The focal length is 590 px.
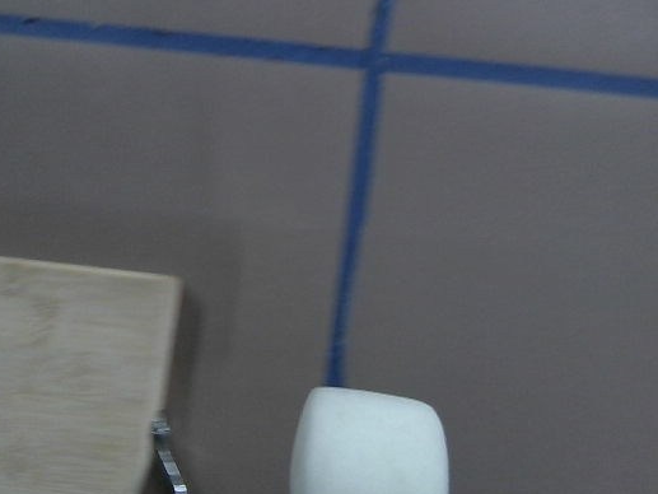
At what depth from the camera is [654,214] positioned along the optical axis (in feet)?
0.938

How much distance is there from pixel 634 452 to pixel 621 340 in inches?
2.05

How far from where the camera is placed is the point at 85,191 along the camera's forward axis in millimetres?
275

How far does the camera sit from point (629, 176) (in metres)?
0.286

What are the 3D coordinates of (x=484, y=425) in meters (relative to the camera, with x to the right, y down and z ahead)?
(0.072, 0.083, 0.277)

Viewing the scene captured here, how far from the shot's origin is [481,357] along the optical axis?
27.9cm

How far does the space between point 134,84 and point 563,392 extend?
24.9 centimetres

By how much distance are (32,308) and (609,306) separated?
0.861 ft

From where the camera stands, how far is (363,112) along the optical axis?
11.15 inches

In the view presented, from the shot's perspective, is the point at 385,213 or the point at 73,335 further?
the point at 385,213

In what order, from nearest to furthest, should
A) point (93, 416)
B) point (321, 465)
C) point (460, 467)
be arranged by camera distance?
point (321, 465), point (93, 416), point (460, 467)

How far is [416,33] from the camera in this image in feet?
0.939

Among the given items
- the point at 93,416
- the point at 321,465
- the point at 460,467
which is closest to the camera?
the point at 321,465

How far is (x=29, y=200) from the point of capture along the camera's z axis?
0.273 meters

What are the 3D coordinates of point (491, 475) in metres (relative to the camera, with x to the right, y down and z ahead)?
(0.075, 0.105, 0.276)

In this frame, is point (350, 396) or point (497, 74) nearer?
point (350, 396)

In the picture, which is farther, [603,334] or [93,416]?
[603,334]

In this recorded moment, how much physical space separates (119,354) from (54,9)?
0.552 feet

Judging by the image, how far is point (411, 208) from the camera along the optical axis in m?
0.282

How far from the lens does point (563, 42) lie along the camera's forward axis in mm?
289

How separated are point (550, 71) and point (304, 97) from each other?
11.9 cm

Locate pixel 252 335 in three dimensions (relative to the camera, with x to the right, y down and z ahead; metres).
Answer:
(-0.035, 0.041, 0.273)

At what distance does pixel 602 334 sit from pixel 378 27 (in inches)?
7.12
